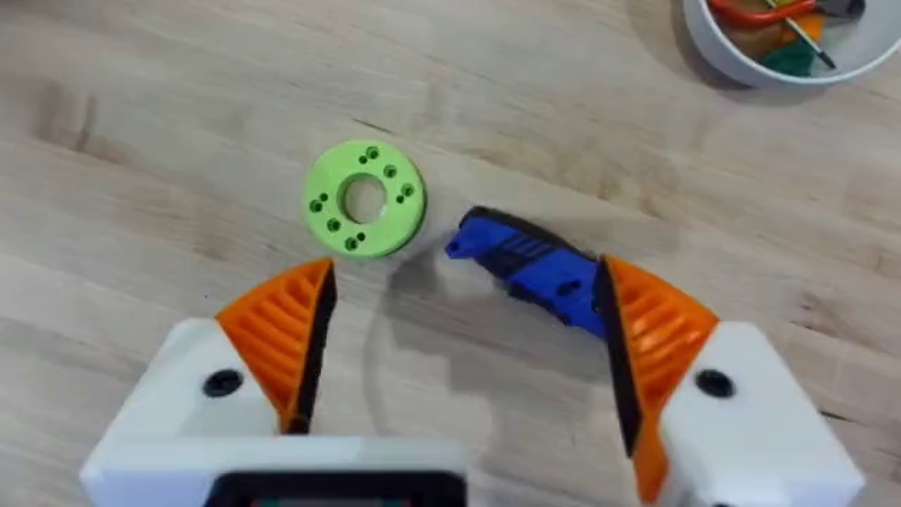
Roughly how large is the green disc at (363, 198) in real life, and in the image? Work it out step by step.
Real size ≈ 8.9 cm
Endpoints: (303, 198), (424, 198)
Size in pixels = 424 - 303 = 121 px
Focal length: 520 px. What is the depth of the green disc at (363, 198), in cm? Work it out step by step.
Distance = focal length * real size / size in pixels = 520 * 8.9 / 121 = 38.2 cm
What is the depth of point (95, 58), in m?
0.40
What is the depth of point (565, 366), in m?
0.40
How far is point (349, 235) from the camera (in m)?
0.38
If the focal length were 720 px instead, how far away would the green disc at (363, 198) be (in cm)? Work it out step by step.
Distance = focal length * real size / size in pixels = 720 * 8.9 / 121 = 53.0 cm
